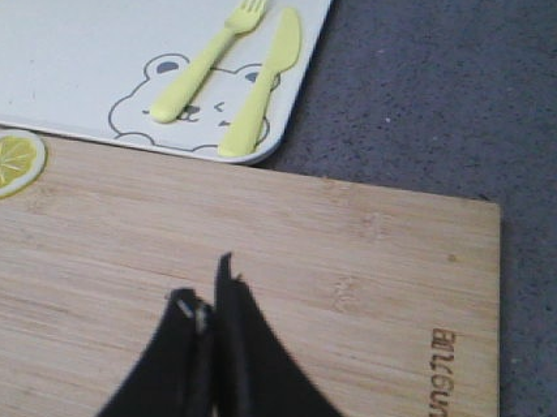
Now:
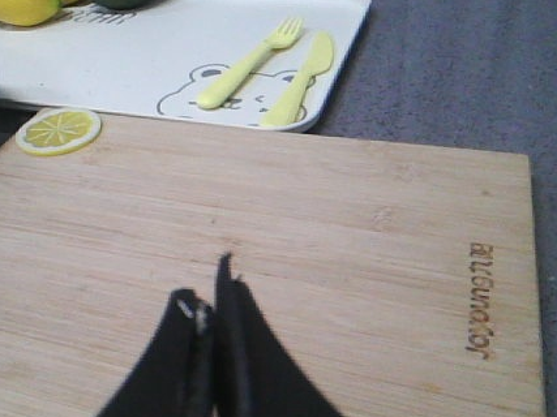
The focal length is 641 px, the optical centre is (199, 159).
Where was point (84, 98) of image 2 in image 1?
[28, 104]
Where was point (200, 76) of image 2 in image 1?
[155, 71]
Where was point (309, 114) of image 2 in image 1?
[272, 132]
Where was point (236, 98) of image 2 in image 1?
[194, 105]
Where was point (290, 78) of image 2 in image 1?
[253, 77]
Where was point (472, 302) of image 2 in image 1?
[431, 411]
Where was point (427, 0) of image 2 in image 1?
out of view
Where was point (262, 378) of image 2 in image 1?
on the gripper
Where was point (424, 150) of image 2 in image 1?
[391, 195]
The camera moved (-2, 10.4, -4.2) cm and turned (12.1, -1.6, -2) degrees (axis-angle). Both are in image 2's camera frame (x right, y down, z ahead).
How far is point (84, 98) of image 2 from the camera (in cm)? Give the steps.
Same point in image 1: (28, 104)
Lens distortion: small
With the camera's turn undone = (28, 104) rotated by (-12.1, 1.6, 2) degrees = (46, 234)
Parallax in y = 234 − 98 = 136 px
Pixels from centre = 234 − 159 = 75 px
Depth = (focal length × move down − pixels from centre × move ahead) ÷ parallax = (641 × 10.4 − 75 × (-4.2)) ÷ 136 = (6666.4 − (-315)) ÷ 136 = 6981.4 ÷ 136 = 51.3 cm
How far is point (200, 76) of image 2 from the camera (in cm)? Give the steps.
Same point in image 1: (155, 71)
Lens distortion: small
With the camera's turn undone = (155, 71) rotated by (-12.1, 1.6, 2) degrees = (174, 206)
Parallax in y = 206 − 76 = 130 px
Pixels from centre = 206 − 159 = 47 px
Depth = (focal length × move down − pixels from centre × move ahead) ÷ parallax = (641 × 10.4 − 47 × (-4.2)) ÷ 130 = (6666.4 − (-197.4)) ÷ 130 = 6863.8 ÷ 130 = 52.8 cm
